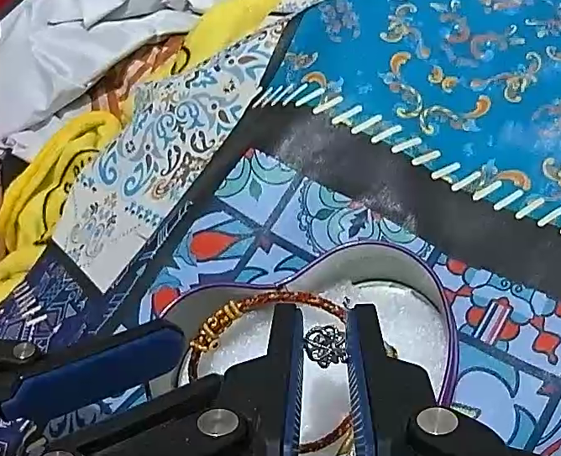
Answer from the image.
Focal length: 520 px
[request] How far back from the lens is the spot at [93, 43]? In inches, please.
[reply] 23.8 in
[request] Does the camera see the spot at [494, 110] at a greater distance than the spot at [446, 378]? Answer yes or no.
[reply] Yes
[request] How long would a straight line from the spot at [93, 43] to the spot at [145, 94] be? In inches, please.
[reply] 14.0 in
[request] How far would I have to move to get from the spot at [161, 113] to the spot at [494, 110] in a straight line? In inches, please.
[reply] 7.2 in
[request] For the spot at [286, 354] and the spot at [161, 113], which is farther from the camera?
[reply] The spot at [161, 113]
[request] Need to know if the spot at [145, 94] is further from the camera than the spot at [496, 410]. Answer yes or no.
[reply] Yes
